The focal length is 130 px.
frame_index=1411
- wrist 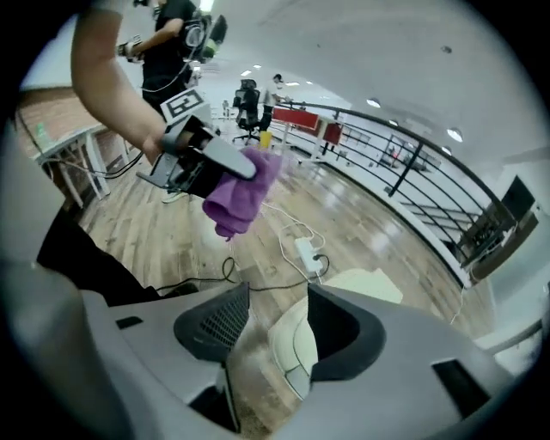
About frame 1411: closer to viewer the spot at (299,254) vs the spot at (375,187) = the spot at (299,254)
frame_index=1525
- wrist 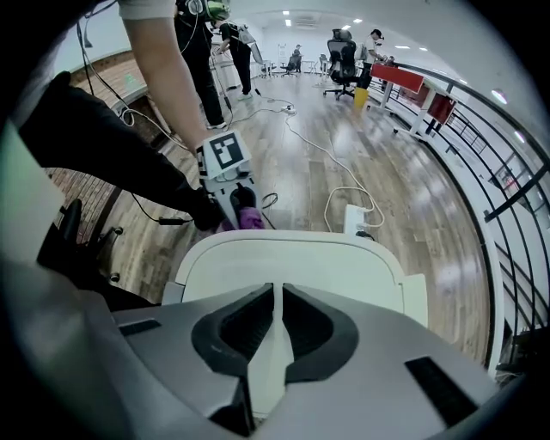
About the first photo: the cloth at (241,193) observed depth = 17.1 centimetres
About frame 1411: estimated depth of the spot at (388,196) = 148.3 centimetres
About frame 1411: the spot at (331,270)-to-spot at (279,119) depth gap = 119.4 centimetres
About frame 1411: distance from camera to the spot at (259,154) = 18.1 centimetres
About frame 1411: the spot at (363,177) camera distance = 184.8 centimetres
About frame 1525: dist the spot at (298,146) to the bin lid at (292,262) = 98.7 centimetres
